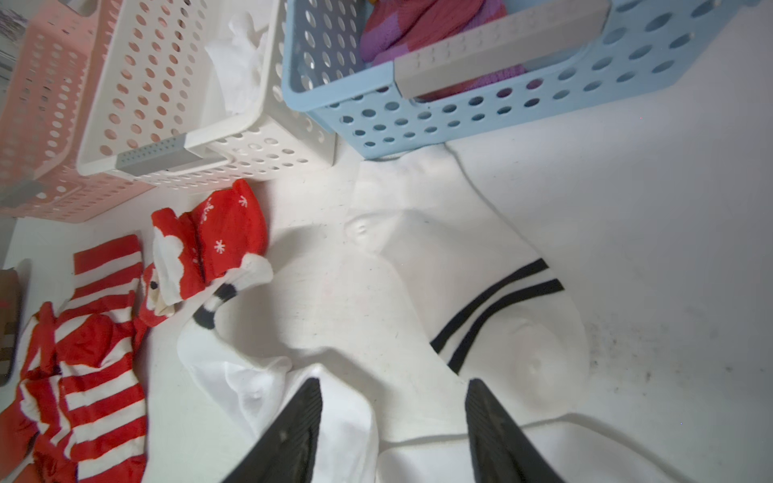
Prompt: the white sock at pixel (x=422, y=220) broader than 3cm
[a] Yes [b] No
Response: a

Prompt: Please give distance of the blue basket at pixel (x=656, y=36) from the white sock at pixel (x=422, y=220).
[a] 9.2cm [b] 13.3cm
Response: b

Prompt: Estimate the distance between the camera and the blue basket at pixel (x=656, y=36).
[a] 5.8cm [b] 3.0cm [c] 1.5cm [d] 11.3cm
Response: d

